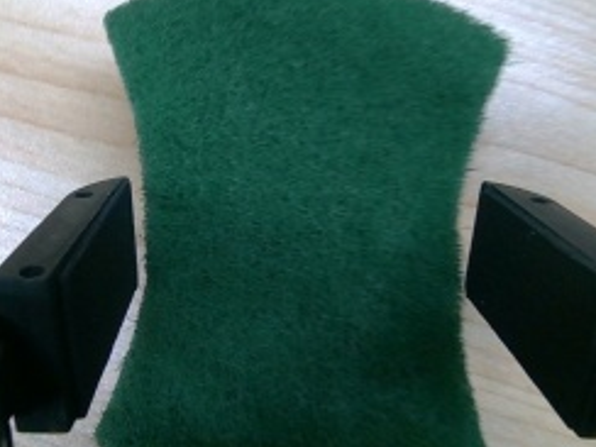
depth of the green scouring sponge at (x=296, y=113):
0.09 metres.
the point at (x=155, y=428) vs the point at (x=494, y=20) closest:
The point at (x=155, y=428).
measured distance the green scouring sponge at (x=296, y=113) to the point at (x=421, y=123):
0.02 metres.
distance from camera to the point at (x=421, y=123):
0.09 metres.
the point at (x=221, y=230) z distance from camera:
0.09 metres.
measured depth of the point at (x=250, y=328):
0.09 metres.
real distance the point at (x=343, y=128) to the point at (x=250, y=328):
0.04 metres.
